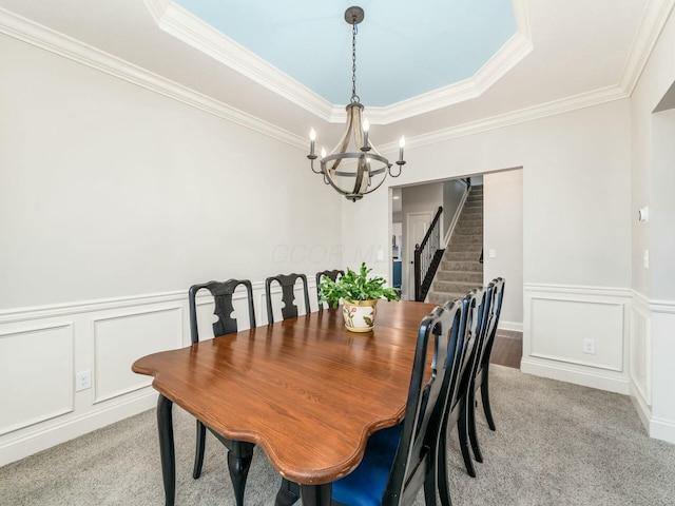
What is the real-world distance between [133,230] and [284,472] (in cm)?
223

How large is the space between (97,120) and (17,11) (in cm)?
62

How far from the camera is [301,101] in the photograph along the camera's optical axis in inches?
112

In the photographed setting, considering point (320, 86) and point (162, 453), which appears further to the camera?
point (320, 86)

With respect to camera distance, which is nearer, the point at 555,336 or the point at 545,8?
the point at 545,8

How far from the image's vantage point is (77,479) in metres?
1.65

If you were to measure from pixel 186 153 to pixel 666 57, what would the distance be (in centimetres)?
327

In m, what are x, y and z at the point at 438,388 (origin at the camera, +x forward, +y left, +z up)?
(1.01, -0.33, -0.44)

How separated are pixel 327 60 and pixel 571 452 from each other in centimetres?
306

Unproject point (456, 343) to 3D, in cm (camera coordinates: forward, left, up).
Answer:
(101, -39, -29)

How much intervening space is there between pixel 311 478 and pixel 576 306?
119 inches

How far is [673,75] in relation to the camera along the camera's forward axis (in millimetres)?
1652

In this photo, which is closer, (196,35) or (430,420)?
(430,420)

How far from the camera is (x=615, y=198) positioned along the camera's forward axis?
2.60 meters

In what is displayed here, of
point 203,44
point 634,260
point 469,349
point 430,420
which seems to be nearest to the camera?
point 430,420

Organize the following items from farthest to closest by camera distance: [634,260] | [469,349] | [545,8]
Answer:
[634,260] → [545,8] → [469,349]

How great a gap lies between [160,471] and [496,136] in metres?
3.81

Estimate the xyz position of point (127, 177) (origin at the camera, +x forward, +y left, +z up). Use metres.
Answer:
(2.28, 1.54, 0.55)

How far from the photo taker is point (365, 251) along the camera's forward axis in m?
4.11

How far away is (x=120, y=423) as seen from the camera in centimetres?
221

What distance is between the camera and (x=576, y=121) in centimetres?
276

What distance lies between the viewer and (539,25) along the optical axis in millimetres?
1879

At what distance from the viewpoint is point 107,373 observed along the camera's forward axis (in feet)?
7.18
